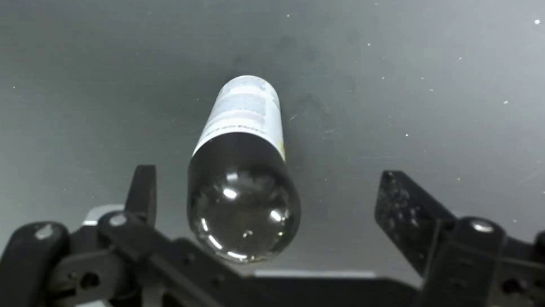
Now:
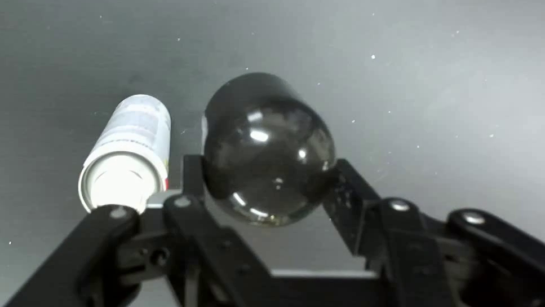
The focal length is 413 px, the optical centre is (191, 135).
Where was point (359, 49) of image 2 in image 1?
[515, 15]
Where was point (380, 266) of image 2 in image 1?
on the gripper
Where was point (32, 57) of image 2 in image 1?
[136, 42]
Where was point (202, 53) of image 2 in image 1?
[314, 29]
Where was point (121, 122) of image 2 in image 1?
[226, 108]
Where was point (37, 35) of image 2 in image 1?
[141, 19]
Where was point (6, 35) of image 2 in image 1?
[111, 20]
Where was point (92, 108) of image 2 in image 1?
[194, 92]
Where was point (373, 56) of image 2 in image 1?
[535, 21]
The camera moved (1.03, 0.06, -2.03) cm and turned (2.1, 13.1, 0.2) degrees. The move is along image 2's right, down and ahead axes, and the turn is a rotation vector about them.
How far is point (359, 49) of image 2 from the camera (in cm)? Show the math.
Same point in image 1: (515, 15)
Lens distortion: small
Without the rotation = (515, 15) rotated by (-2.1, -13.1, -0.2) degrees = (381, 45)
Shift in x = 381 - 359 = 22 px
Pixels from centre = 381 - 191 = 190 px
Depth = (focal length * move right - pixels from centre * move ahead) / shift = (413 * 1.03 - 190 * (-2.03)) / 22 = (425.39 - (-385.7)) / 22 = 811.09 / 22 = 36.9 cm
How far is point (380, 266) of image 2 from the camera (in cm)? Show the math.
Same point in image 1: it moves with the camera, so can't triangulate
Estimated depth ~ 10.9 cm
